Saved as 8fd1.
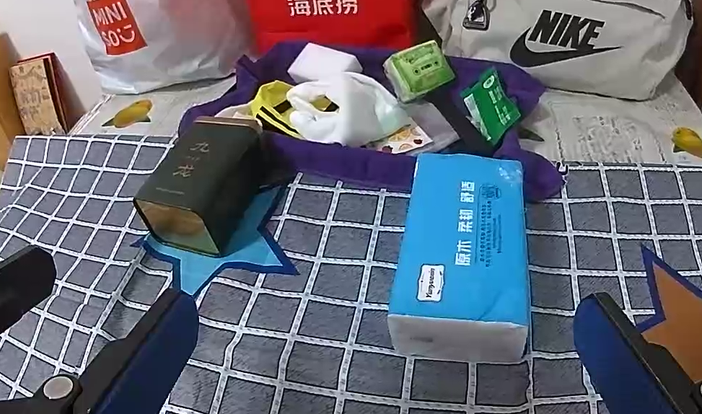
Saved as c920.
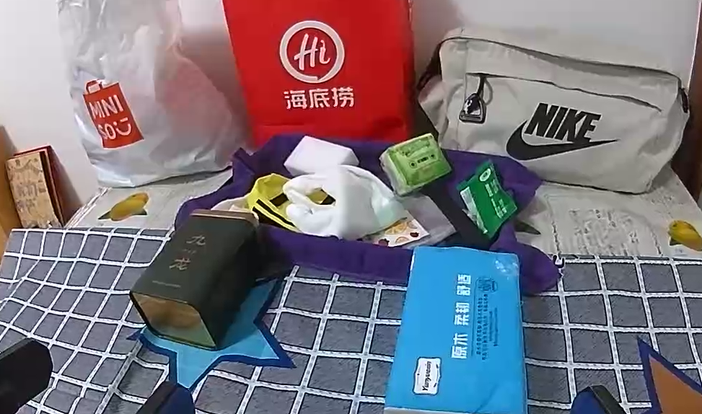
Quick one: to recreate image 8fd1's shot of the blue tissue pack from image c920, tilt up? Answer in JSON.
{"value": "no"}
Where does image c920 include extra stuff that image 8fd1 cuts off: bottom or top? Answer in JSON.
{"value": "top"}
